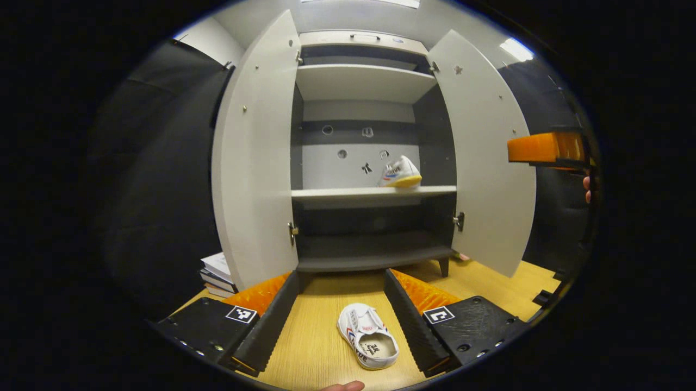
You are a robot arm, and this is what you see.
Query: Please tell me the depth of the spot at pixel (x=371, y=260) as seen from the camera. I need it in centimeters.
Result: ~49.4 cm
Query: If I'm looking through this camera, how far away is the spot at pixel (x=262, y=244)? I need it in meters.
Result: ~0.266 m
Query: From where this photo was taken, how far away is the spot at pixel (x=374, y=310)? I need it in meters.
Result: ~0.385 m
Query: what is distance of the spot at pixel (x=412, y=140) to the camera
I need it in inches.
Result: ~29.2 in
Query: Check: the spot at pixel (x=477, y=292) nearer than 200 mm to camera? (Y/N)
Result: N
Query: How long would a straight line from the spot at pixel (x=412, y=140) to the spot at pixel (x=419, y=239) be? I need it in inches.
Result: ~20.0 in
